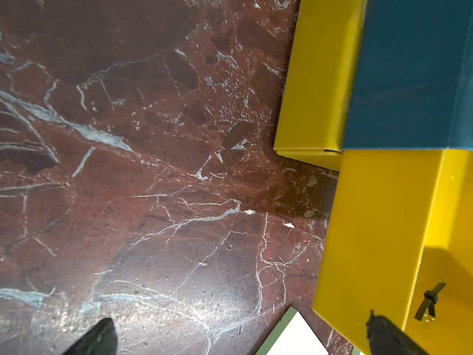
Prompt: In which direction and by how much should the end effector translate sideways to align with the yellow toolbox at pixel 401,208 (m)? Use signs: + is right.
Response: +0.083

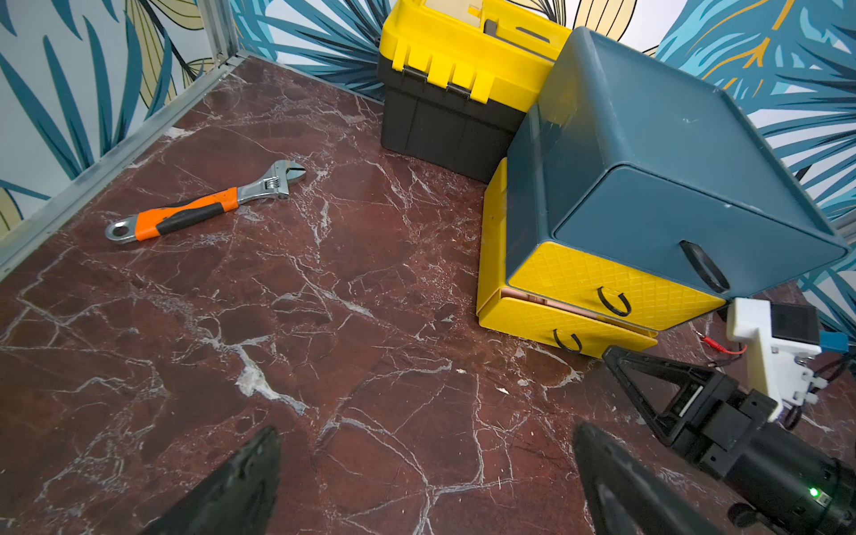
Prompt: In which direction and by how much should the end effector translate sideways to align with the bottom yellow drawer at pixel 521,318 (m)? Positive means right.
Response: +0.102

